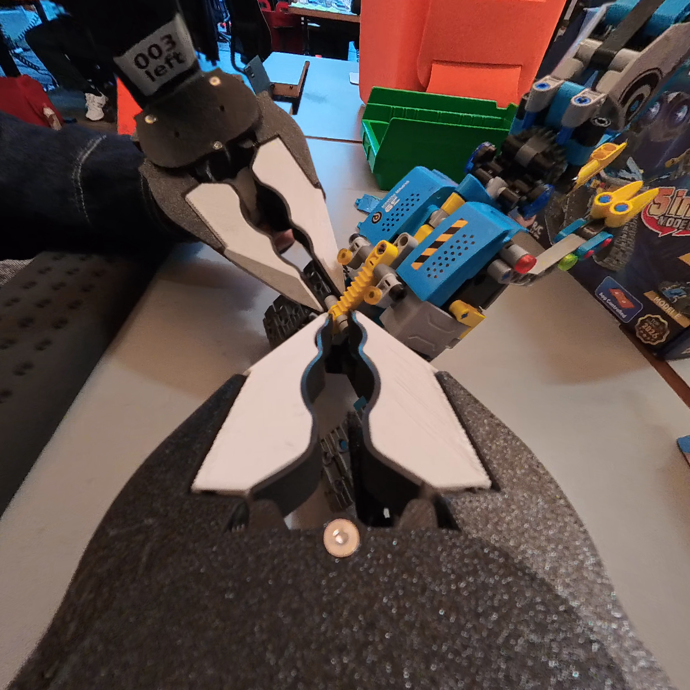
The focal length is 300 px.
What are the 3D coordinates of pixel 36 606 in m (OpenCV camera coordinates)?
(-0.148, 0.125, 0.144)

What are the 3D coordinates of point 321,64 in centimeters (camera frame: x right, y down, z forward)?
(-10.3, -121.7, 130.2)

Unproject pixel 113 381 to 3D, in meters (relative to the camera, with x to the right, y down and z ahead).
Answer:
(-0.174, 0.027, 0.226)

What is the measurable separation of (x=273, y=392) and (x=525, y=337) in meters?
0.300

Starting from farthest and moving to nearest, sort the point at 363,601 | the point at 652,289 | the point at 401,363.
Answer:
the point at 652,289 > the point at 401,363 > the point at 363,601

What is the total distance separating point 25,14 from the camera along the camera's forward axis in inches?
111.47

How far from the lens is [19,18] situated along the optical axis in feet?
9.193

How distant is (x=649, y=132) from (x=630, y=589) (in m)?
0.382

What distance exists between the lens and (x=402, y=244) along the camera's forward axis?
5.52 inches

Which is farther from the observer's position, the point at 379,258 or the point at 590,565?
the point at 379,258

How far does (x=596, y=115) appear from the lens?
0.120 meters

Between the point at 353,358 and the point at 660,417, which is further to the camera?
the point at 660,417

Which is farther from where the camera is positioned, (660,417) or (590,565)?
(660,417)

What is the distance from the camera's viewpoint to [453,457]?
69mm

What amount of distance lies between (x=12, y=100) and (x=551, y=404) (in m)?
3.506

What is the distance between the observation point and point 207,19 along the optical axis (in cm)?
263.0

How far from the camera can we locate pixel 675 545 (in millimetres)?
192

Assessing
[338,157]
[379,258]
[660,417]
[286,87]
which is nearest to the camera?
[379,258]

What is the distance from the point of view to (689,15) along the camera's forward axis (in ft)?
0.379

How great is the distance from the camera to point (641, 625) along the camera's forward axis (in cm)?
16.4

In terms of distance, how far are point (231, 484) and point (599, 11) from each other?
0.220 metres

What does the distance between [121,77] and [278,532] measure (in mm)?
229

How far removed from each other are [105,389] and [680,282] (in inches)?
19.44
